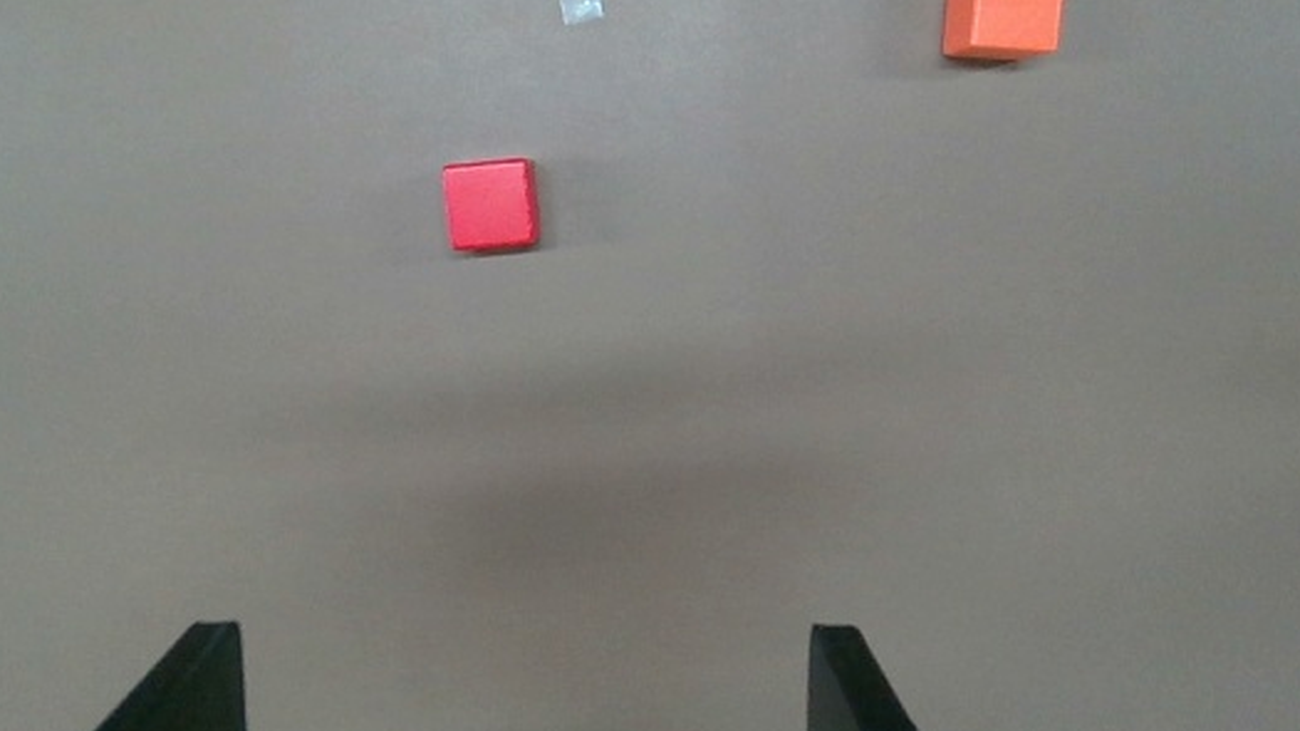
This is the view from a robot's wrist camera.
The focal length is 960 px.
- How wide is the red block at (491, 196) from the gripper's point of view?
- 5.3 centimeters
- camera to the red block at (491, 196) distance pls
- 55.0 centimeters
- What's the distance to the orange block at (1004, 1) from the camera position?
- 53.2 centimeters
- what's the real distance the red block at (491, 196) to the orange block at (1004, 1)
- 30.7 centimeters
